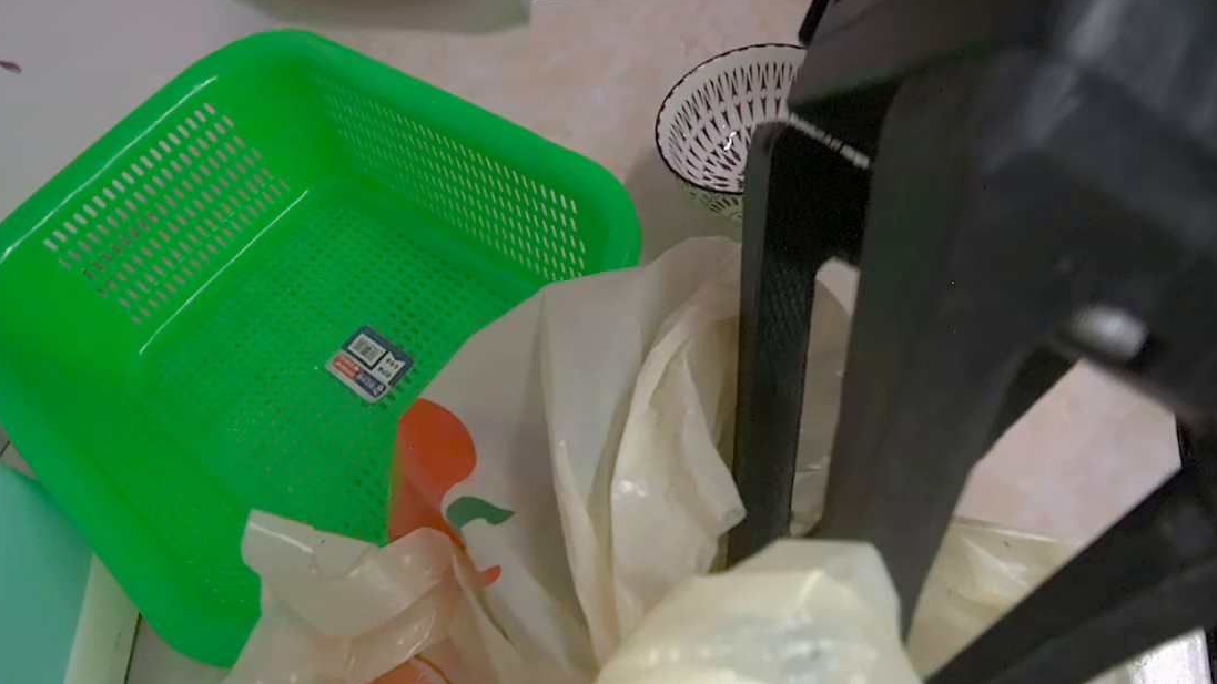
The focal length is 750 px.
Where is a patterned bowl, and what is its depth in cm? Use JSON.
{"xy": [728, 95], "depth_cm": 46.3}
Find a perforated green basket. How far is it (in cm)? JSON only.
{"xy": [306, 202], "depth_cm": 54.6}
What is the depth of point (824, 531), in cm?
8.3
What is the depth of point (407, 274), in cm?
49.5
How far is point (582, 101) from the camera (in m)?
0.55
